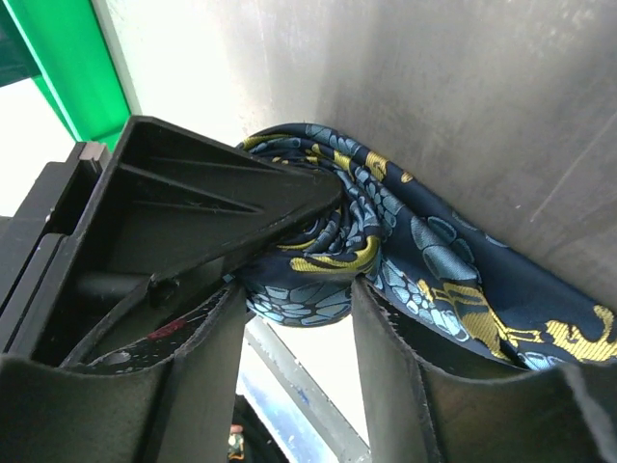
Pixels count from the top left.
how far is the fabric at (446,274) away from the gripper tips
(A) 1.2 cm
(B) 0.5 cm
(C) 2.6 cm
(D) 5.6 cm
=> D
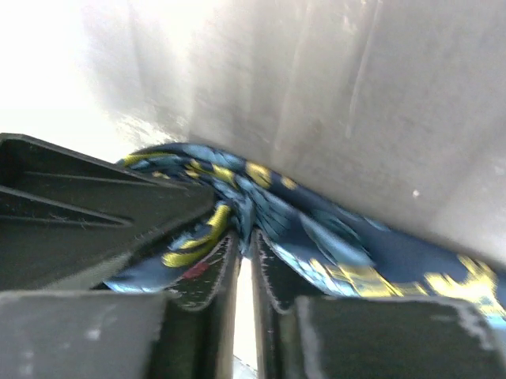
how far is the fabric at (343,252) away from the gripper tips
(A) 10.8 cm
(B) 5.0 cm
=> B
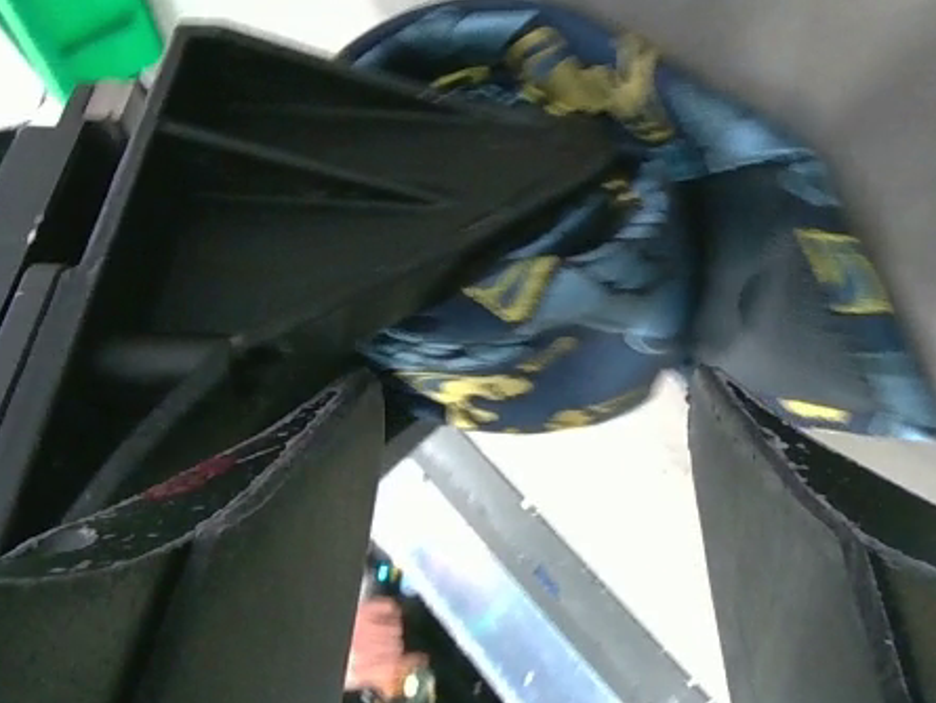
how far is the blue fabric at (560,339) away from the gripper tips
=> 1.1 cm
